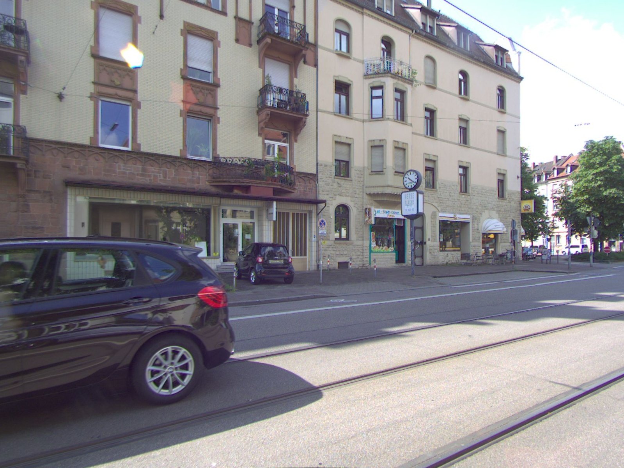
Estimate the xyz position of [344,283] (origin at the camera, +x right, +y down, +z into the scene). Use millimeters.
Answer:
(1278, 1872, 14990)

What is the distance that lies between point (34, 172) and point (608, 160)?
5130cm

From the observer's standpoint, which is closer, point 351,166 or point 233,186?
point 233,186

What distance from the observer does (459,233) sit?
96.1 ft

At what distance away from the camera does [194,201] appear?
58.8 feet

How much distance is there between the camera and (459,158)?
28450 millimetres

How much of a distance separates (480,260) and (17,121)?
28211mm

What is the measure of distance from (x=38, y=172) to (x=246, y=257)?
1380 centimetres

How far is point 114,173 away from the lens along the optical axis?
615 inches

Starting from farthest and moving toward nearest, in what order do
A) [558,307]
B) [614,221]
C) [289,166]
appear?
[614,221] → [289,166] → [558,307]

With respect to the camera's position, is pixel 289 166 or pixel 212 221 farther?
pixel 289 166

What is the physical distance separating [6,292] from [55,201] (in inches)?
539

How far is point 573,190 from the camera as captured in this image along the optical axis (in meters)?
44.5

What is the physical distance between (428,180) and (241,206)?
16214 mm

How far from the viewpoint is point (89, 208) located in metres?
15.1

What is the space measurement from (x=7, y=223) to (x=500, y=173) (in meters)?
32.4

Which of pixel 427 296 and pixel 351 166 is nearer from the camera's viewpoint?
pixel 427 296

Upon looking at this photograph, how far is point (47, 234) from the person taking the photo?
1436cm

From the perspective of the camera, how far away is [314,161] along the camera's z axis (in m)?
21.2

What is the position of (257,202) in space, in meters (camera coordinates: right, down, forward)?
(-2.73, -1.50, 19.15)

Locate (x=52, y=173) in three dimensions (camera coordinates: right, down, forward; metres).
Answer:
(-9.71, -2.19, 14.48)

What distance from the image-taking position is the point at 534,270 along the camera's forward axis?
2346 centimetres

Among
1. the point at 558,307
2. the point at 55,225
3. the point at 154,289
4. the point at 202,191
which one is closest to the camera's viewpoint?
the point at 154,289
